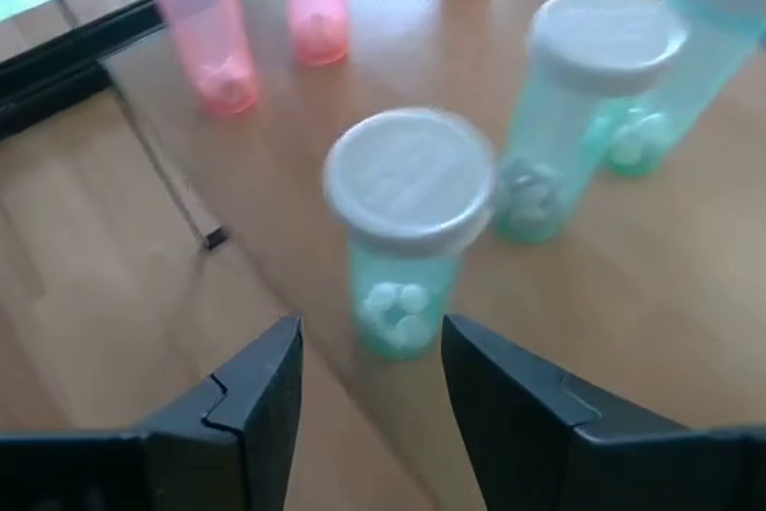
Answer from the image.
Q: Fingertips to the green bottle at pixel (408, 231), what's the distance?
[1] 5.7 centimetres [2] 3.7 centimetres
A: 2
